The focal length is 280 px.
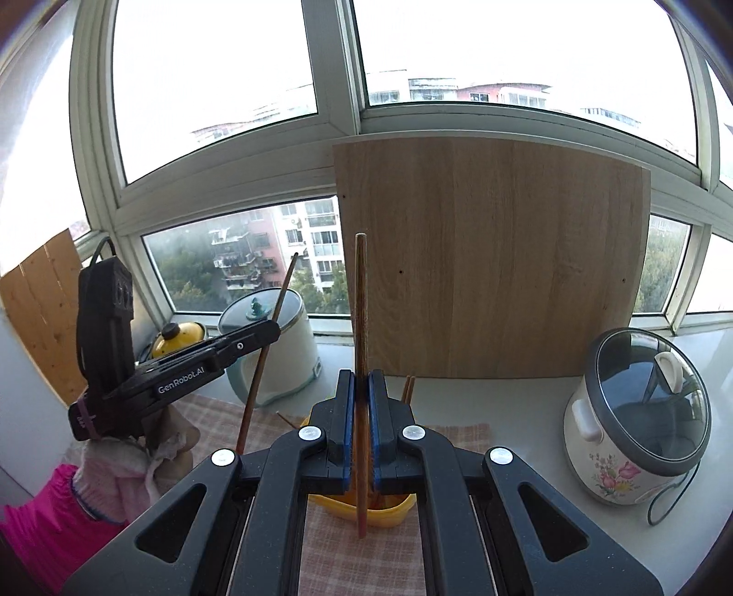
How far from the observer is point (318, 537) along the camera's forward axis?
0.279m

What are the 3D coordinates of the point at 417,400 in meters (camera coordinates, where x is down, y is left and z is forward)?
(0.167, -0.098, 0.467)

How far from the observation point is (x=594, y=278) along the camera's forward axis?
349mm

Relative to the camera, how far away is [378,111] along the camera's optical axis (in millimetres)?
386

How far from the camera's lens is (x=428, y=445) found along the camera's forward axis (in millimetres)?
73

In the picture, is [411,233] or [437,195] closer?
[437,195]

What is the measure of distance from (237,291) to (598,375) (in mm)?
772

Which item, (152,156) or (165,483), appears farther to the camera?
(152,156)

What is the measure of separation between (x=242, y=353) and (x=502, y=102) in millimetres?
531

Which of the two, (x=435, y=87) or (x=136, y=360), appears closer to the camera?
(x=435, y=87)

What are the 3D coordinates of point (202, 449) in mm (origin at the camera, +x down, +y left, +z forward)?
(262, 288, 404)

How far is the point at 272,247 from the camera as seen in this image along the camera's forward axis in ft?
1.956

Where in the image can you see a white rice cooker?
(636, 422)

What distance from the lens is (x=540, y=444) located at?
340 millimetres

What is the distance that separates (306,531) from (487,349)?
0.408 meters

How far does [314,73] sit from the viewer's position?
0.325 metres

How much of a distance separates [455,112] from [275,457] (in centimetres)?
49.4

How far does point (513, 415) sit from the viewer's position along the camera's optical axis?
0.400m
